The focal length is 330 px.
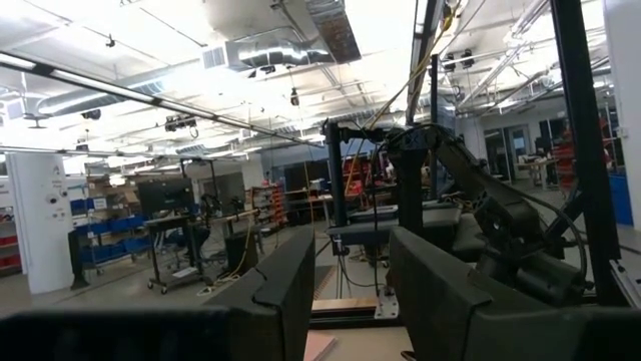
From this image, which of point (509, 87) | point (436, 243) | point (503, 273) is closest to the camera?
point (503, 273)

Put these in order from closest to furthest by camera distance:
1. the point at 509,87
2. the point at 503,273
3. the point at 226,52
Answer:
the point at 503,273 < the point at 226,52 < the point at 509,87

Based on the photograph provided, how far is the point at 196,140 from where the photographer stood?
538.7cm

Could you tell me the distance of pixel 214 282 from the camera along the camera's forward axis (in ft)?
12.329

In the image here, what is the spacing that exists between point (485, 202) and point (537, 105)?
5.351 meters

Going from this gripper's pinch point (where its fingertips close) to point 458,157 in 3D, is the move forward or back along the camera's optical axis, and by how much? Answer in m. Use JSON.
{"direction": "forward", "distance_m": 0.425}

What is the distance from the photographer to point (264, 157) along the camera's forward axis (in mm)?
5488

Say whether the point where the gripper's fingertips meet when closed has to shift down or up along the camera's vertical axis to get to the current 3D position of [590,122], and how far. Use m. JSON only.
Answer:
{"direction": "up", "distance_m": 0.124}

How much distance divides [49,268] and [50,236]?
1.294 ft

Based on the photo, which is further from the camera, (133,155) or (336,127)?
(133,155)

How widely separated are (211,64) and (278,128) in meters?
2.065

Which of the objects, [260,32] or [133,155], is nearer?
[260,32]

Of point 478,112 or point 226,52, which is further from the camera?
point 478,112

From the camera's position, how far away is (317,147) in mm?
5515

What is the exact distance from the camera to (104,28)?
10.333 feet

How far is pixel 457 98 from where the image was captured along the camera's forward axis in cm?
496.0

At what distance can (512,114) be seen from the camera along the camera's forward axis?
15.910 feet

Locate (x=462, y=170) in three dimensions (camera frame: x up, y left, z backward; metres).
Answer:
(0.019, -0.226, -0.527)

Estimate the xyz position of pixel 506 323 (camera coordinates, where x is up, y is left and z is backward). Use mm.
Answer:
(-21, -28, -49)

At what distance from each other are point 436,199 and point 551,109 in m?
4.569

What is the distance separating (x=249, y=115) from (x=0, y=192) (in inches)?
134.28

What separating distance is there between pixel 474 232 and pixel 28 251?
16.112ft

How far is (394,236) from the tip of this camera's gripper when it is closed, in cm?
1.6

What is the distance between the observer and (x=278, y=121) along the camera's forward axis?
5.493 m

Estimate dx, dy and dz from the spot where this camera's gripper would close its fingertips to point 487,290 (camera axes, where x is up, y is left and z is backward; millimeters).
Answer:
(-2, -22, 46)

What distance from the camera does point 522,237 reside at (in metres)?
0.447

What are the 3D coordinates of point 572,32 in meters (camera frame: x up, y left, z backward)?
(0.265, -0.439, -0.565)
